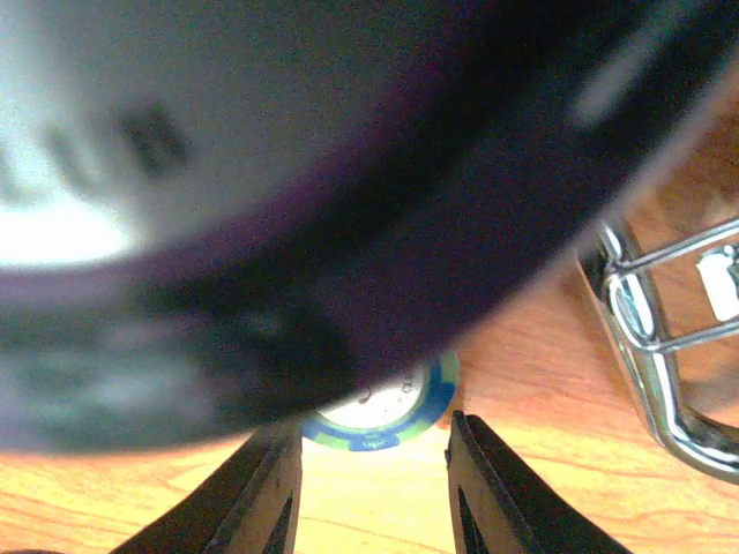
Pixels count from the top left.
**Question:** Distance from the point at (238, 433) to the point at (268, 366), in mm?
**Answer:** 21 mm

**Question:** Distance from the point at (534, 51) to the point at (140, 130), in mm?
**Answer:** 65 mm

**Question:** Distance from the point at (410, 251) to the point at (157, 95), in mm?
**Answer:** 49 mm

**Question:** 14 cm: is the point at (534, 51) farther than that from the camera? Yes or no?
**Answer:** No

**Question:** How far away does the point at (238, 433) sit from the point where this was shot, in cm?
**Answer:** 10.1 cm

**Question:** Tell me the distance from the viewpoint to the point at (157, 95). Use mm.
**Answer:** 72 mm

